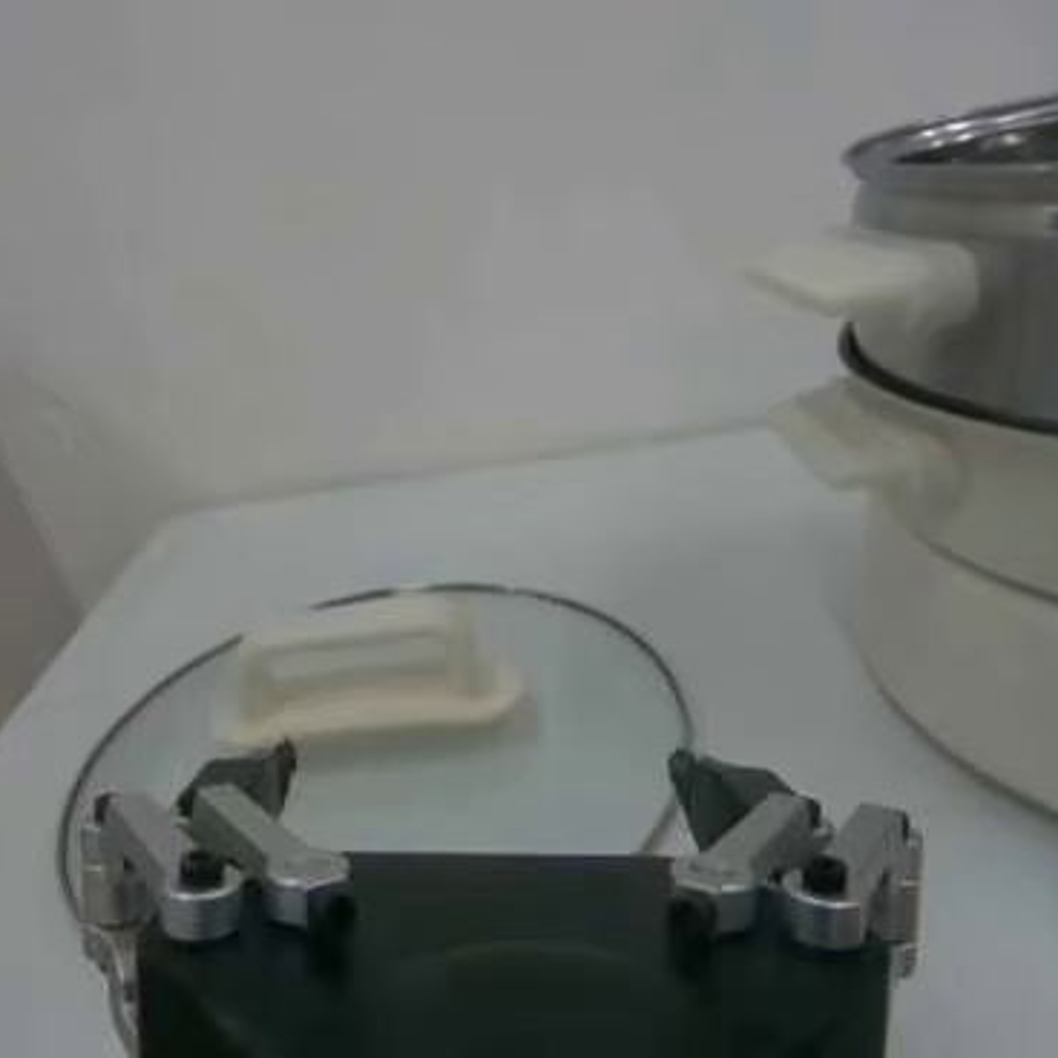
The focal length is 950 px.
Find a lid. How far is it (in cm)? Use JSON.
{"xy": [544, 780], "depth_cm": 39.7}
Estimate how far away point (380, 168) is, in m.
0.643
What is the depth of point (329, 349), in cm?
69.8
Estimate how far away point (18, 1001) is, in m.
0.345
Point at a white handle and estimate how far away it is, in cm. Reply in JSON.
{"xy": [884, 280], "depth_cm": 28.3}
